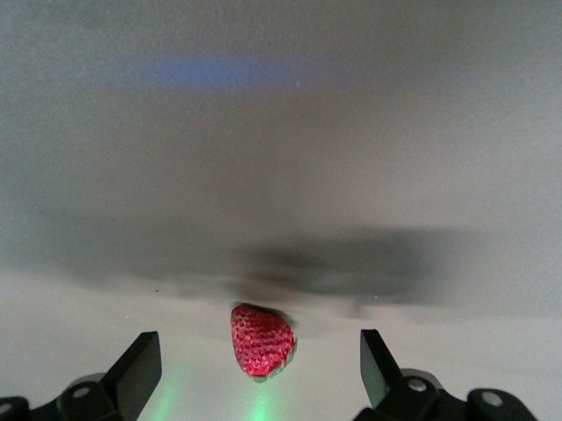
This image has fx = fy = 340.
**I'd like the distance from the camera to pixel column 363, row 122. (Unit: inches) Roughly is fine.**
about 4 inches

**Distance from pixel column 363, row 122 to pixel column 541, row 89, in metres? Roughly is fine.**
about 0.04 metres

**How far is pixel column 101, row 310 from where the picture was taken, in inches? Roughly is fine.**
about 8 inches

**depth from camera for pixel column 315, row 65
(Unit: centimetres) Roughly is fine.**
about 9 centimetres

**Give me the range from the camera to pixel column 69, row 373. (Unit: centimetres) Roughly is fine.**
about 33 centimetres

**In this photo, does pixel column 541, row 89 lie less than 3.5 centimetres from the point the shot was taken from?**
no

